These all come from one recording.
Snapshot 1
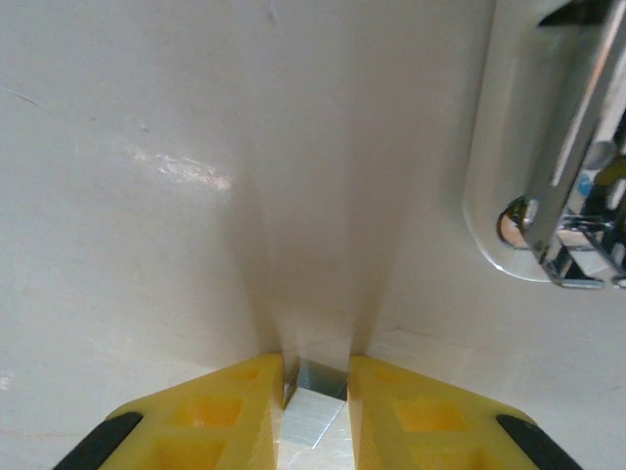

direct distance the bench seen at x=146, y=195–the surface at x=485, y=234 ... 0.060 metres
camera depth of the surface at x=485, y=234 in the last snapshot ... 0.062 metres
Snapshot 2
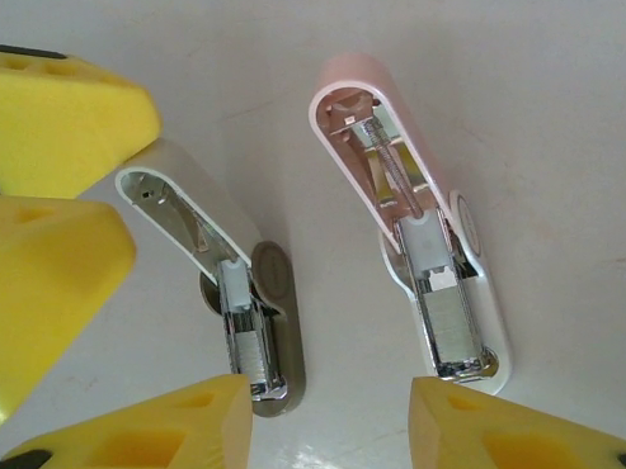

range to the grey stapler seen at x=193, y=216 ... 0.178 metres
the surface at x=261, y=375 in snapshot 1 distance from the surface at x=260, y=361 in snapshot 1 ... 0.007 metres
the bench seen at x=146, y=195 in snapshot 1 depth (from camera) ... 0.071 metres
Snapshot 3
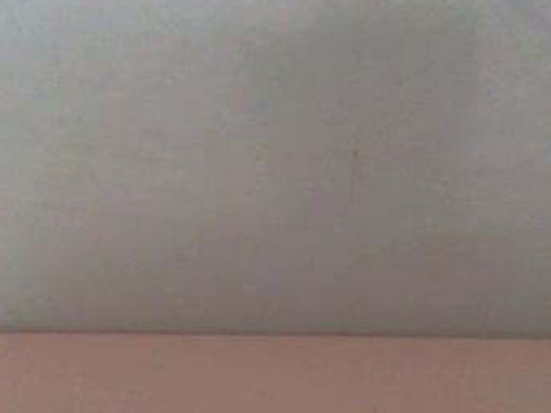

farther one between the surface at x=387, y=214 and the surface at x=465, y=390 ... The surface at x=387, y=214
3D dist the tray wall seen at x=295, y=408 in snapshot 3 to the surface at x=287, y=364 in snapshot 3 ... 0.016 metres
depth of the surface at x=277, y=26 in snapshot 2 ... 0.224 metres
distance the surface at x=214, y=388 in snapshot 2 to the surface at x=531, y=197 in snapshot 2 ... 0.124 metres
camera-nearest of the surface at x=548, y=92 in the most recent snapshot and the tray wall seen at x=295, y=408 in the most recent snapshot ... The tray wall seen at x=295, y=408 in the most recent snapshot
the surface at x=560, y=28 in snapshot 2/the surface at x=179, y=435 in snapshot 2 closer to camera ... The surface at x=179, y=435 in snapshot 2
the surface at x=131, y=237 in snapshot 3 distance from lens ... 0.087 metres
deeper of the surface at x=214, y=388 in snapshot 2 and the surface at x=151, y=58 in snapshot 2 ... The surface at x=151, y=58 in snapshot 2
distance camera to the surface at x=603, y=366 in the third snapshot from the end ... 0.083 metres
